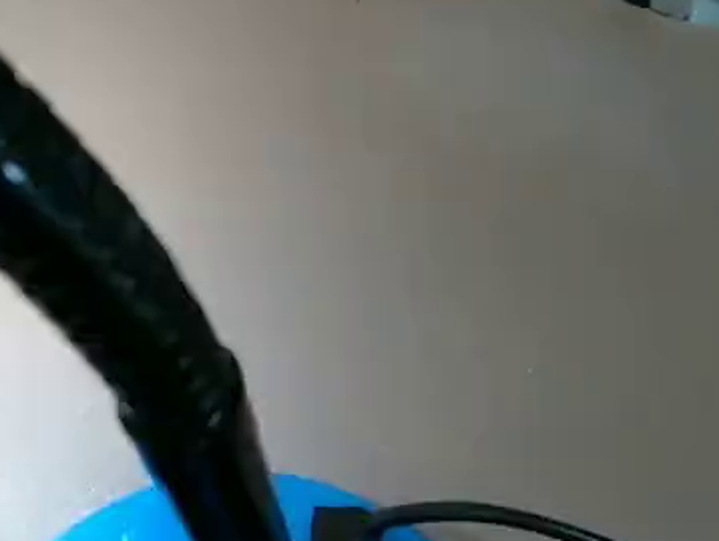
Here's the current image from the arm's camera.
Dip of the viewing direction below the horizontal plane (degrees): 57
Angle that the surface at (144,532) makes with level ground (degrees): 18
